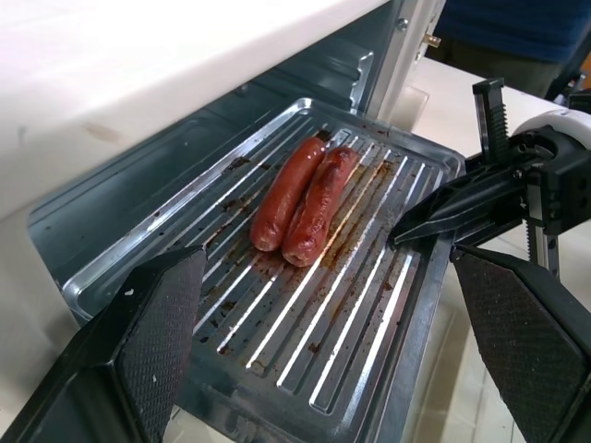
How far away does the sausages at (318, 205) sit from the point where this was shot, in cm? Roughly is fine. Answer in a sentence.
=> The distance between the camera and the sausages at (318, 205) comes out to 20 cm.
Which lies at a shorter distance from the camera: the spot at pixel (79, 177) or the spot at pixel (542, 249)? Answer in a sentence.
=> Of the spot at pixel (79, 177) and the spot at pixel (542, 249), nearest the camera position is the spot at pixel (79, 177).
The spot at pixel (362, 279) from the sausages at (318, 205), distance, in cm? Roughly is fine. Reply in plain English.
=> Straight-line distance, the spot at pixel (362, 279) to the sausages at (318, 205): 5 cm.
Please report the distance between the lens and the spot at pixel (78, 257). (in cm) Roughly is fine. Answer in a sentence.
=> The distance between the lens and the spot at pixel (78, 257) is 17 cm.
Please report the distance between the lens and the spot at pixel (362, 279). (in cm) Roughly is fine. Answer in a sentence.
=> The z-distance from the camera to the spot at pixel (362, 279) is 19 cm.
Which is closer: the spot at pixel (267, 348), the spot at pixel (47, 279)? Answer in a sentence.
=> Of the spot at pixel (267, 348) and the spot at pixel (47, 279), nearest the camera position is the spot at pixel (47, 279).
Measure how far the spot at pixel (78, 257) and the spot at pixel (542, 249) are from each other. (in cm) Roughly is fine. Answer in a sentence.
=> Measured point to point, the spot at pixel (78, 257) and the spot at pixel (542, 249) are 23 cm apart.
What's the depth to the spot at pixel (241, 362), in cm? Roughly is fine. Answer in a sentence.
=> The camera is separated from the spot at pixel (241, 362) by 15 cm.
